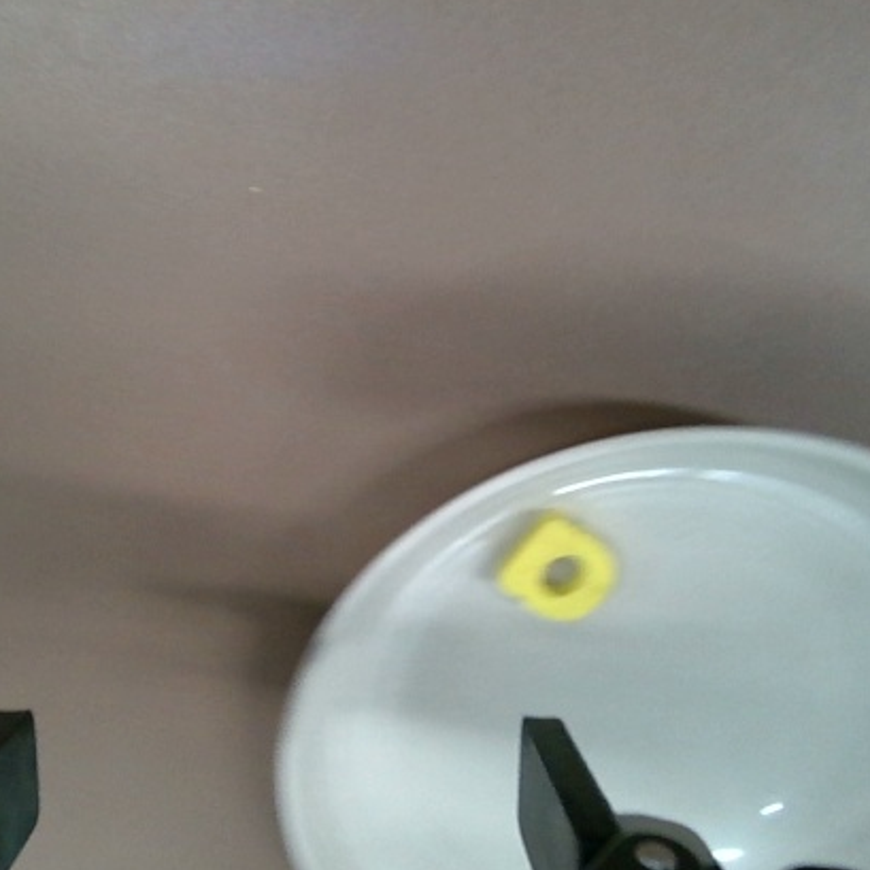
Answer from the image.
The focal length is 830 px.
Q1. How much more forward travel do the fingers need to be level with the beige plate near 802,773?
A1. Approx. 56 millimeters

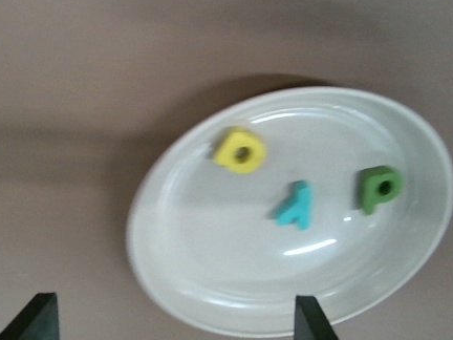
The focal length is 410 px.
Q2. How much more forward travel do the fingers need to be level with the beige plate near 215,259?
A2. Approx. 114 millimeters

